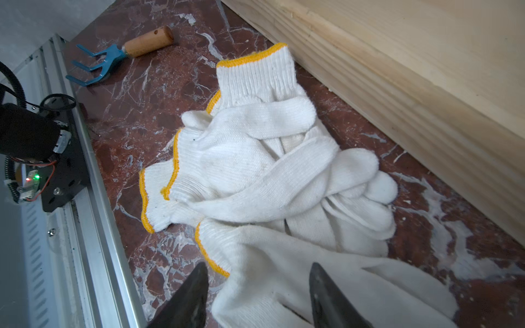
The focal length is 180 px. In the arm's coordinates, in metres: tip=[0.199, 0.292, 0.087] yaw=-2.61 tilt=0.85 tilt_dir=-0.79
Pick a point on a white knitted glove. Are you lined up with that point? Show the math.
White knitted glove: at (265, 261)
Spot straight below the gripper: (272, 261)
Offset right in the picture ≈ -0.006 m
Offset up in the picture ≈ 0.000 m
Picture right, in the arm's axes = (cos(yaw), sin(yaw)) = (cos(-2.61), sin(-2.61)) = (-0.862, -0.507)
Picture up, in the arm's axes = (-sin(yaw), cos(yaw)) = (0.507, -0.862)
Move = offset right × picture right + offset up × picture up = -0.006 × (-0.862, -0.507) + 0.000 × (0.507, -0.862) = (0.005, 0.003) m
Target = tip + move = (0.199, 0.292) + (0.005, 0.003) = (0.204, 0.295) m
Length of the move = √(0.005² + 0.003²) = 0.006 m
Lined up (within 0.02 m)? 0.006 < 0.02, so yes
